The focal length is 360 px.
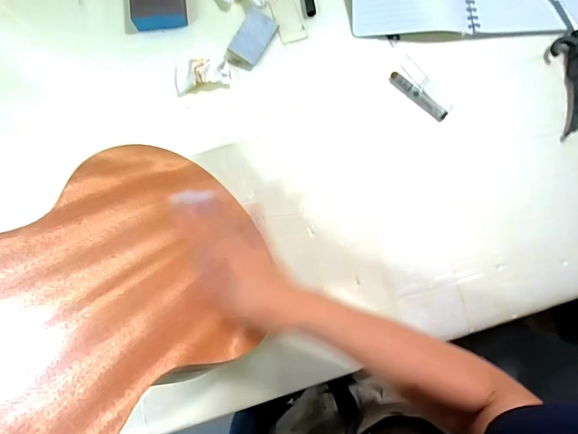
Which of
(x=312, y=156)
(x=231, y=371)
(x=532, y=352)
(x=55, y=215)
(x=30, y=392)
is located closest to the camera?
(x=30, y=392)

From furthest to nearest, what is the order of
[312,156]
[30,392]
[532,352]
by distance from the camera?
[532,352]
[312,156]
[30,392]

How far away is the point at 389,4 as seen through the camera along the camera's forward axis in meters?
0.499

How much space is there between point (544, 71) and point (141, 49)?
0.575 metres

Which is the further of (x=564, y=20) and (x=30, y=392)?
(x=564, y=20)

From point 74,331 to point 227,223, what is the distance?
16.3 cm

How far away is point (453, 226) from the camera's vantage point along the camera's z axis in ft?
1.591

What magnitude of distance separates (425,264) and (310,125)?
24.6 centimetres

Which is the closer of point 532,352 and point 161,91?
point 161,91

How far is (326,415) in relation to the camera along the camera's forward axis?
20.25 inches

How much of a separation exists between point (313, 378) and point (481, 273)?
0.259m

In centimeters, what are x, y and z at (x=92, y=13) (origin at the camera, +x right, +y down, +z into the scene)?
(-27.3, -28.4, 52.3)

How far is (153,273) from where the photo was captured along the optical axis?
0.313 m

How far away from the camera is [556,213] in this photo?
1.560 ft

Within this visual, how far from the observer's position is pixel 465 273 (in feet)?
1.535

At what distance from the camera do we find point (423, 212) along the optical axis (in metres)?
0.488

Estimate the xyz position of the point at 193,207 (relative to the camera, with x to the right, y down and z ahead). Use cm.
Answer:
(-9.6, -1.0, 37.1)

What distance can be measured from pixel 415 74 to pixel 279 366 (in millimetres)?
430

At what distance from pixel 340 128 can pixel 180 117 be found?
21.9 cm

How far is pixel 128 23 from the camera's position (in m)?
0.517

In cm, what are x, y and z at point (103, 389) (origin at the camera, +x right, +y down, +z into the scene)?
(-12.7, 11.8, 25.6)

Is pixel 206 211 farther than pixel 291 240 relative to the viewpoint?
No

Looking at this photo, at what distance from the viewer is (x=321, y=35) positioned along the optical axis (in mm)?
509
